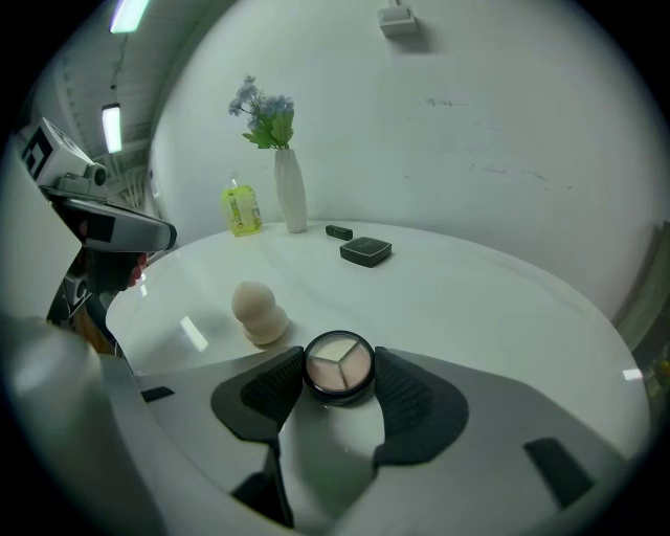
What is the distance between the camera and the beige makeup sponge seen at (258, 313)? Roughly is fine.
around 0.11 meters
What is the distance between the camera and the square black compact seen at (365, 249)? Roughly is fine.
around 0.24 meters
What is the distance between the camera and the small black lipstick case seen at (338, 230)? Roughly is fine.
around 0.34 meters
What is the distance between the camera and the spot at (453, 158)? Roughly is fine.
around 0.28 meters
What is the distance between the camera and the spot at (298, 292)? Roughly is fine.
around 0.19 meters
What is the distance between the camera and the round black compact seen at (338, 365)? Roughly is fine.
around 0.09 meters
